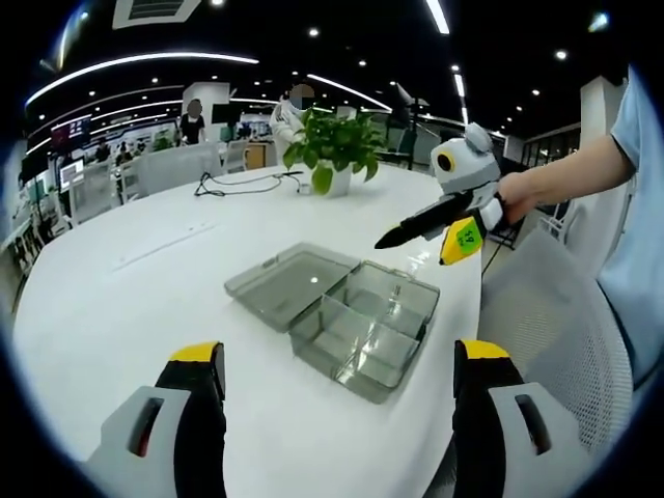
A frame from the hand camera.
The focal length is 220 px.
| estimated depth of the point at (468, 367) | 3 in |
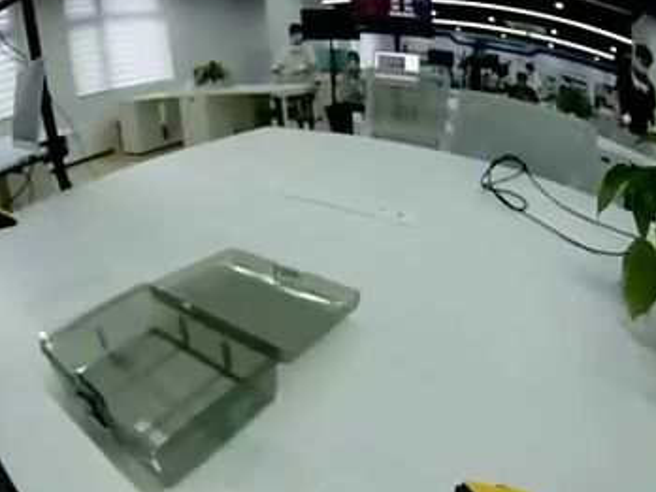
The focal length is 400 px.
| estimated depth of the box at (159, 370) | 12 in |
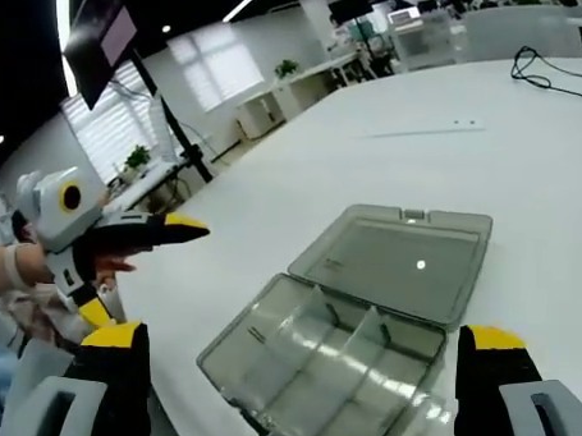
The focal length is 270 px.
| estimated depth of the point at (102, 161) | 147 in |
